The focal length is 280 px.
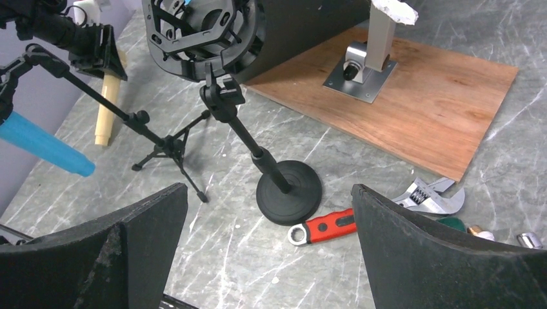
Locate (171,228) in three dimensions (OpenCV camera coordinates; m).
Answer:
(-0.049, 0.035, 0.128)

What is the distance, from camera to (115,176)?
59.6 cm

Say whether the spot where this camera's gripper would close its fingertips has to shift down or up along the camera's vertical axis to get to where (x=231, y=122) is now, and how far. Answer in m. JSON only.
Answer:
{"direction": "up", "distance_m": 0.048}

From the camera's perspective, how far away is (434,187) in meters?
0.39

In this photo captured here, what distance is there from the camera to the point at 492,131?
418 mm

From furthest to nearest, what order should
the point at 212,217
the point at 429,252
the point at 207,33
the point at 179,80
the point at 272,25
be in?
the point at 179,80 > the point at 212,217 > the point at 272,25 > the point at 207,33 > the point at 429,252

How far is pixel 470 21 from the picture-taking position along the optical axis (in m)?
0.52

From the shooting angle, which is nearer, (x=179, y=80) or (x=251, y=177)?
(x=251, y=177)

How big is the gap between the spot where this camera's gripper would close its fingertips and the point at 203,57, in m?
0.15

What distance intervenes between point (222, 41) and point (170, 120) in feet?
1.47

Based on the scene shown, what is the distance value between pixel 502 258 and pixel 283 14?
43.4 centimetres

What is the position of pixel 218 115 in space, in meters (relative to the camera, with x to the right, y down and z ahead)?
(-0.054, -0.034, 0.255)

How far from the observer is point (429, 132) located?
43.2cm

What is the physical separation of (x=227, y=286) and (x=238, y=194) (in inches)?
5.86

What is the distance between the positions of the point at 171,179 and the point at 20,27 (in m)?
0.36

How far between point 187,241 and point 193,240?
0.01 meters

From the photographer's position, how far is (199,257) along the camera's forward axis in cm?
46.2

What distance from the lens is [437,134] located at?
1.403ft

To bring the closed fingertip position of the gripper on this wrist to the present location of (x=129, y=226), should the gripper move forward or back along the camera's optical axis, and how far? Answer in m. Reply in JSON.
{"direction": "back", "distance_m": 0.056}

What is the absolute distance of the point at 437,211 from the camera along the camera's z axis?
1.248 feet

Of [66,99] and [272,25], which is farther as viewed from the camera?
[66,99]

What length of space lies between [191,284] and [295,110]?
0.35 m

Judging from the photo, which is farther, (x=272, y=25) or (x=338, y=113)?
(x=338, y=113)

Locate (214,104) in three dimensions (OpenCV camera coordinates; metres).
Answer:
(-0.056, -0.042, 0.243)

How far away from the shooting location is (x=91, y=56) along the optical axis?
0.58 meters

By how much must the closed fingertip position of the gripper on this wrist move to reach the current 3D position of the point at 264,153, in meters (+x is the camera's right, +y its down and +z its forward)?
(-0.012, -0.018, 0.191)

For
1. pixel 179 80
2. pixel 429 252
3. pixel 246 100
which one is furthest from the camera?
pixel 179 80
